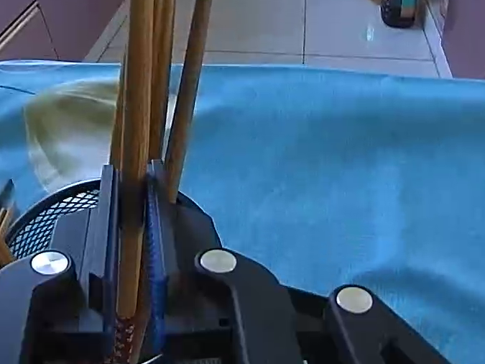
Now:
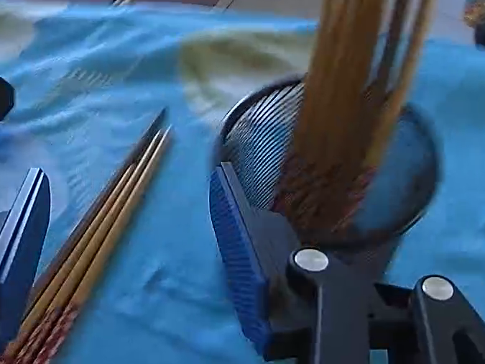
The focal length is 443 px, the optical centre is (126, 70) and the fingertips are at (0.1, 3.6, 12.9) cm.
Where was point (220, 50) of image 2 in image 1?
[66, 109]
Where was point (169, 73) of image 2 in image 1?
[17, 138]
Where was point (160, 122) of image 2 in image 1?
[5, 195]
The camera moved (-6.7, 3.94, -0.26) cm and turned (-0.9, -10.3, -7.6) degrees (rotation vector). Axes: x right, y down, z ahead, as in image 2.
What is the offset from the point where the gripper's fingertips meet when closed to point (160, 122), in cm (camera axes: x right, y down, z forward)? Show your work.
In image 1: (5, 195)
Lens distortion: too large to triangulate
Depth by eye ≈ 32.4 cm
Right of the camera = (x - centre x) · depth / focal length = (160 - 126) · 32.4 / 443 = 2.5 cm
Down from the camera = (y - centre y) · depth / focal length = (122 - 70) · 32.4 / 443 = 3.8 cm
Offset = (right, down, depth) - fingertips = (2.5, 3.8, 32.4) - (0.1, 3.6, 12.9) = (2.4, 0.2, 19.5) cm
Between the fingers? no
